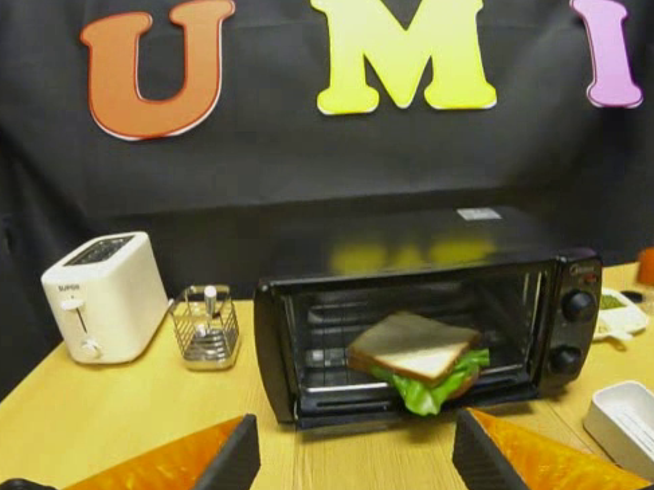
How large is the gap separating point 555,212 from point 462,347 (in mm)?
507

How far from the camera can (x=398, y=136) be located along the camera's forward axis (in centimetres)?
69.8

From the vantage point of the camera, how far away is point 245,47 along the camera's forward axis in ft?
2.144

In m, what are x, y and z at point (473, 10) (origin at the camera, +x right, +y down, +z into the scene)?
(0.261, -0.494, 0.645)

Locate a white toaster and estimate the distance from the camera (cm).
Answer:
(104, 296), 47.9 cm

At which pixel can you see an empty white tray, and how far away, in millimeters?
(646, 427), 275 millimeters

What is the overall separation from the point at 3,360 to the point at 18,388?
309 millimetres

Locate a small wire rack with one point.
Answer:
(207, 328)

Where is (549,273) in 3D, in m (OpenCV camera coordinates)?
(0.197, 0.029, 0.343)

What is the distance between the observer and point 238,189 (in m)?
0.709

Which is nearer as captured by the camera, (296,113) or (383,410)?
(383,410)

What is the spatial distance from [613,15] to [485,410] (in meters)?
0.888

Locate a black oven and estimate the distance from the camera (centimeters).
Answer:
(421, 242), 40.7 centimeters

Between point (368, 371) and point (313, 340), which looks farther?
point (313, 340)

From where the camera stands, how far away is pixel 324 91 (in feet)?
2.230

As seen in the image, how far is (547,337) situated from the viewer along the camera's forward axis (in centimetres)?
36.0

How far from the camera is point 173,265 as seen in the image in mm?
739

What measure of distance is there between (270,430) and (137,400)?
6.80 inches

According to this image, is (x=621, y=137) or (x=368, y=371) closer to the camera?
(x=368, y=371)

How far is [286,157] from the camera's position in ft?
2.298

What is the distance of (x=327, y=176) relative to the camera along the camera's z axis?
710mm
